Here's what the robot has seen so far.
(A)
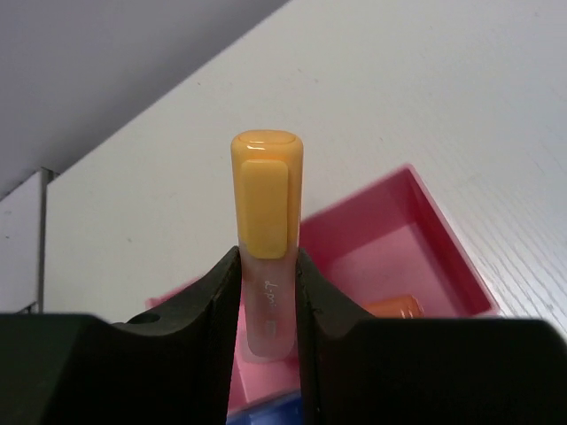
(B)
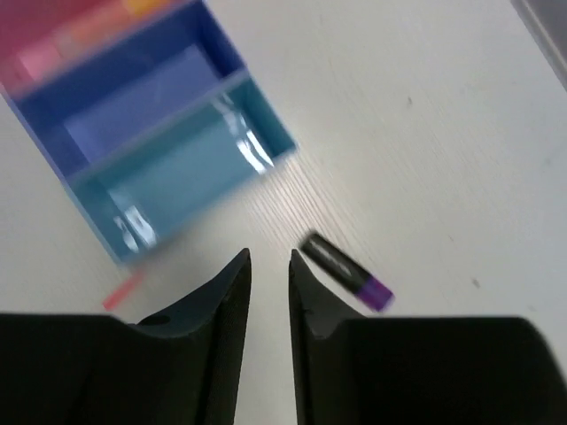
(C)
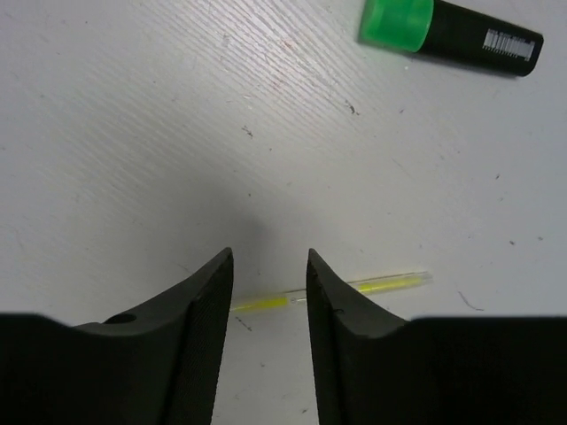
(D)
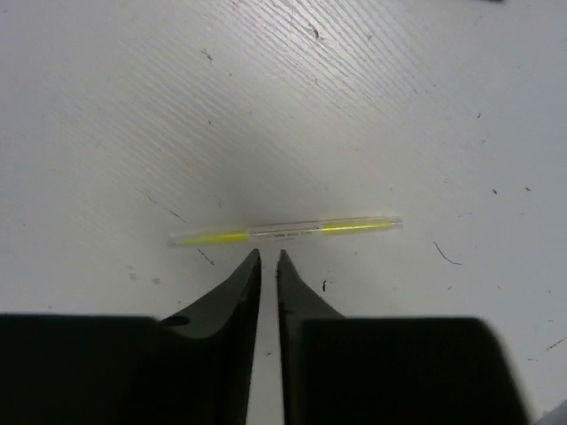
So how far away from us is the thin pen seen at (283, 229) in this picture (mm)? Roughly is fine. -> 231 millimetres
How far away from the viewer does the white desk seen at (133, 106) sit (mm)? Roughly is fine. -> 202 millimetres
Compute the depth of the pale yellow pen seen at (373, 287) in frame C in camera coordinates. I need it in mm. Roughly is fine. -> 236 millimetres
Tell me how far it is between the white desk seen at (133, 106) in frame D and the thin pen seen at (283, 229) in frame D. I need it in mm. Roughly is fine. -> 118 millimetres
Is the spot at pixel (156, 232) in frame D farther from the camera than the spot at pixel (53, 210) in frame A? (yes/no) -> no
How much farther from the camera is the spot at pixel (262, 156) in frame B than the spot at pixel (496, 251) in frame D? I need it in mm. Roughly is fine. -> 104 millimetres
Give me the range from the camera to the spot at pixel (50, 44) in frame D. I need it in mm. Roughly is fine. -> 190 millimetres
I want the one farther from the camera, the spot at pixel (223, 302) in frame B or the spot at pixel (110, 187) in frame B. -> the spot at pixel (110, 187) in frame B
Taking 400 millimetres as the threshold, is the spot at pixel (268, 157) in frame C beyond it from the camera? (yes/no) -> no
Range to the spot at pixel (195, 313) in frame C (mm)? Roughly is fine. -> 86 millimetres
